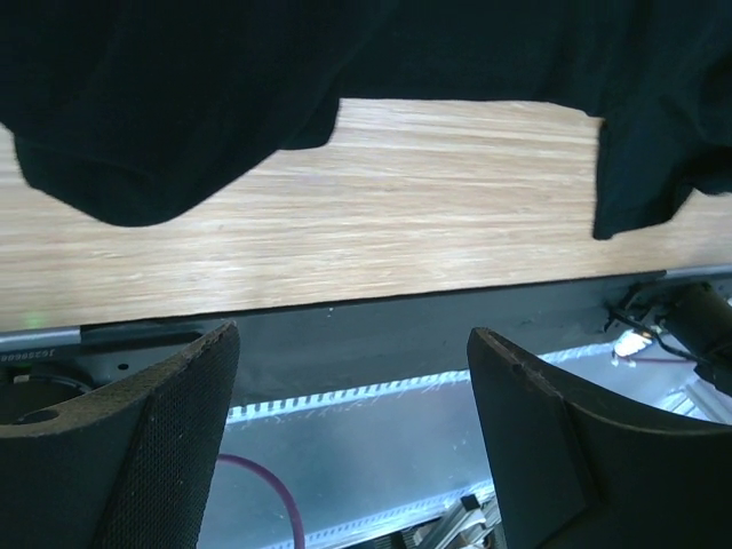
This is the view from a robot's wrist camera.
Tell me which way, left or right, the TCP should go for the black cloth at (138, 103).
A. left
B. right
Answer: A
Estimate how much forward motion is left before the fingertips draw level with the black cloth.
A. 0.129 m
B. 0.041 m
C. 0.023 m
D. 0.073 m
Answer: C
